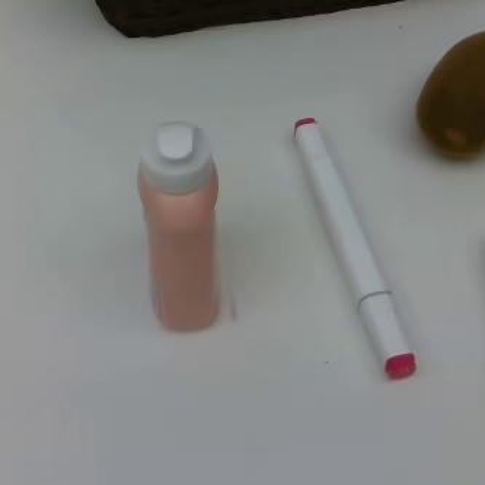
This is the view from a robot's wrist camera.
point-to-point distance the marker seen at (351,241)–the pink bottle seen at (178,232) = 0.12 meters
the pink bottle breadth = 0.03 meters
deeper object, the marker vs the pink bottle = the marker
